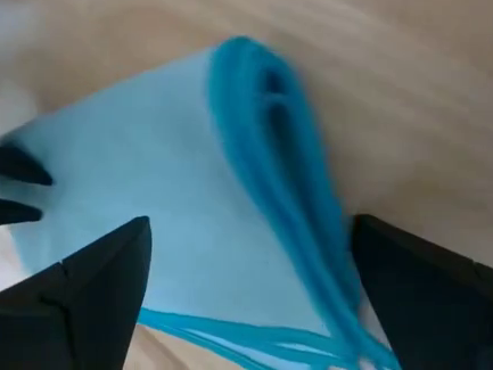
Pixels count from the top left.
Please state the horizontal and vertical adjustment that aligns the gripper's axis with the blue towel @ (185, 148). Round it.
2 cm left, then 2 cm up
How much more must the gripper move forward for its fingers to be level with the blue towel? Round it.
2 cm
